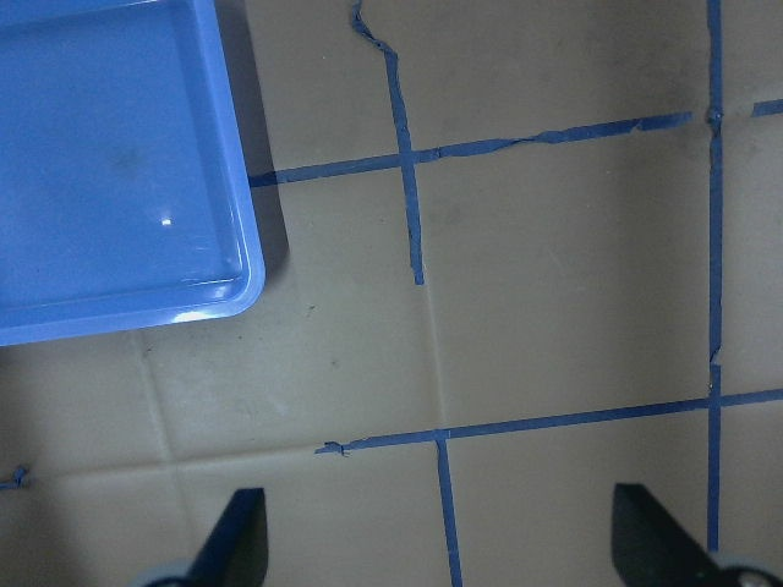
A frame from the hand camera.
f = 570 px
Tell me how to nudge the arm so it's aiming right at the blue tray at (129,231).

In the wrist camera view, aligning the jaws with the blue tray takes a move of 0.23m to the left and 0.08m up.

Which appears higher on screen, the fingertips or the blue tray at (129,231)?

The blue tray at (129,231) is higher in the picture.

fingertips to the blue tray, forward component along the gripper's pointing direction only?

For the fingertips to be even with the blue tray, the arm must advance 0.31m.

